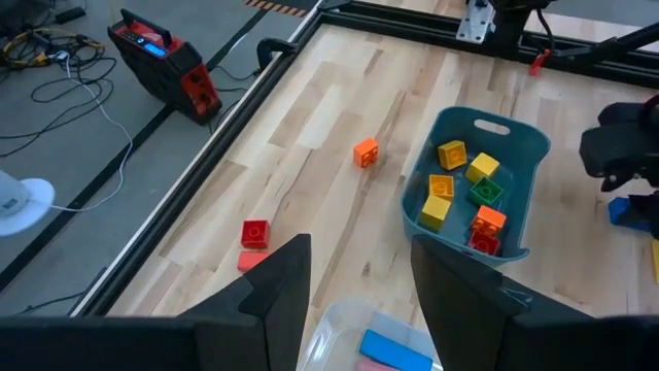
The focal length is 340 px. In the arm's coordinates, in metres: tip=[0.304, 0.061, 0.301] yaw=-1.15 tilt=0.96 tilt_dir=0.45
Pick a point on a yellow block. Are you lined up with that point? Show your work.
Yellow block: at (484, 166)
Where the gripper would land if lowered vertically: (354, 369)
Error right in the image ≈ 0.187 m
Error up in the image ≈ 0.243 m
Image right, in the arm's axes = (cos(yaw), sin(yaw)) = (cos(-1.15), sin(-1.15)) = (0.408, -0.913)
Image up, in the arm's axes = (-sin(yaw), cos(yaw)) = (0.913, 0.408)
Move = error right * image right + error up * image up = 0.187 * (0.408, -0.913) + 0.243 * (0.913, 0.408) = (0.298, -0.072) m
Goal = tip + move = (0.304, 0.061) + (0.298, -0.072) = (0.602, -0.011) m
Length of the move = sqrt(0.298^2 + (-0.072)^2) = 0.307 m
Lined up (within 0.02 m)? 0.307 >= 0.02, so no
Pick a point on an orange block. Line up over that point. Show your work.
Orange block: at (365, 153)
Where the gripper would land if lowered vertically: (354, 369)
Error right in the image ≈ 0.024 m
Error up in the image ≈ 0.275 m
Image right, in the arm's axes = (cos(yaw), sin(yaw)) = (cos(-1.15), sin(-1.15)) = (0.408, -0.913)
Image up, in the arm's axes = (-sin(yaw), cos(yaw)) = (0.913, 0.408)
Move = error right * image right + error up * image up = 0.024 * (0.408, -0.913) + 0.275 * (0.913, 0.408) = (0.261, 0.090) m
Goal = tip + move = (0.304, 0.061) + (0.261, 0.090) = (0.565, 0.151) m
Length of the move = sqrt(0.261^2 + 0.090^2) = 0.276 m
Lined up already (within 0.02 m)? 0.276 >= 0.02, so no
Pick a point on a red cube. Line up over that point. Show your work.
Red cube: at (254, 237)
Where the gripper would land if lowered vertically: (354, 369)
Error right in the image ≈ -0.125 m
Error up in the image ≈ 0.151 m
Image right, in the arm's axes = (cos(yaw), sin(yaw)) = (cos(-1.15), sin(-1.15)) = (0.408, -0.913)
Image up, in the arm's axes = (-sin(yaw), cos(yaw)) = (0.913, 0.408)
Move = error right * image right + error up * image up = -0.125 * (0.408, -0.913) + 0.151 * (0.913, 0.408) = (0.087, 0.176) m
Goal = tip + move = (0.304, 0.061) + (0.087, 0.176) = (0.391, 0.237) m
Length of the move = sqrt(0.087^2 + 0.176^2) = 0.196 m
Lined up already (within 0.02 m)? 0.196 >= 0.02, so no
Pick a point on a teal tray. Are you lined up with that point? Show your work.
Teal tray: at (516, 143)
Where the gripper would land if lowered vertically: (354, 369)
Error right in the image ≈ 0.230 m
Error up in the image ≈ 0.267 m
Image right, in the arm's axes = (cos(yaw), sin(yaw)) = (cos(-1.15), sin(-1.15)) = (0.408, -0.913)
Image up, in the arm's axes = (-sin(yaw), cos(yaw)) = (0.913, 0.408)
Move = error right * image right + error up * image up = 0.230 * (0.408, -0.913) + 0.267 * (0.913, 0.408) = (0.338, -0.101) m
Goal = tip + move = (0.304, 0.061) + (0.338, -0.101) = (0.642, -0.040) m
Length of the move = sqrt(0.338^2 + (-0.101)^2) = 0.353 m
Lined up (within 0.02 m)? 0.353 >= 0.02, so no
